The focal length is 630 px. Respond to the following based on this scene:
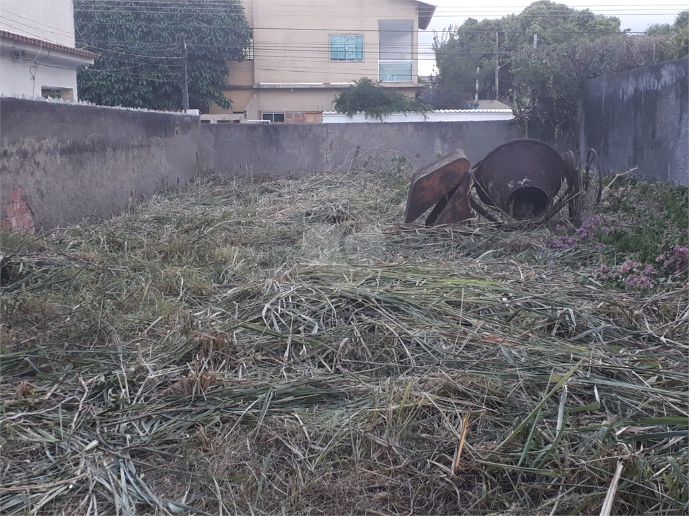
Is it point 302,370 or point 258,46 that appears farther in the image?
point 258,46

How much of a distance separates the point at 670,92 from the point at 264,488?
30.3 feet

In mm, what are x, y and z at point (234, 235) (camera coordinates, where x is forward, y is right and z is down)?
(6781, -1188, -243)

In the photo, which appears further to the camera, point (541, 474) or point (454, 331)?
point (454, 331)

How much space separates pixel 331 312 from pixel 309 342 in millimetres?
450

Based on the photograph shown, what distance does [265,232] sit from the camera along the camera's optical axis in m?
6.98

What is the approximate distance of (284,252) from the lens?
19.4 feet

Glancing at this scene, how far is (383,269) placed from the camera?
4938 mm

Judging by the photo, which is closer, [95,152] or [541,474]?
[541,474]

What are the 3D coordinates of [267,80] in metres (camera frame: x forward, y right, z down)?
(27.17, -3.33, -7.67)

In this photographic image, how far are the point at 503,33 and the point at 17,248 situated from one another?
3274 cm

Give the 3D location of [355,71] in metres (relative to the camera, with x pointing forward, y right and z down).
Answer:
(27.33, 0.48, -8.13)

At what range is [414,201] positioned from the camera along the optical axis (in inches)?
270

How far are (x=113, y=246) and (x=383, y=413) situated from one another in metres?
4.14

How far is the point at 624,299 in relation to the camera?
4.27 meters

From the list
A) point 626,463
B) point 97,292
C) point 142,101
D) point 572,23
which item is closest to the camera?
point 626,463

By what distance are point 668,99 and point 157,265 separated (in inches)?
314

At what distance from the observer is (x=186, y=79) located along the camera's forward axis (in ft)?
76.8

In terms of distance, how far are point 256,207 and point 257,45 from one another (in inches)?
773

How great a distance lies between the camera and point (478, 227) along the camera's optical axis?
21.9ft

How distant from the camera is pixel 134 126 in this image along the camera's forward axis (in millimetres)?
9500

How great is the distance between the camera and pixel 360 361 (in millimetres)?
3377

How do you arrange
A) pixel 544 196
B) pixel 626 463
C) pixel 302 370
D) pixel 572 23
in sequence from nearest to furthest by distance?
pixel 626 463 → pixel 302 370 → pixel 544 196 → pixel 572 23
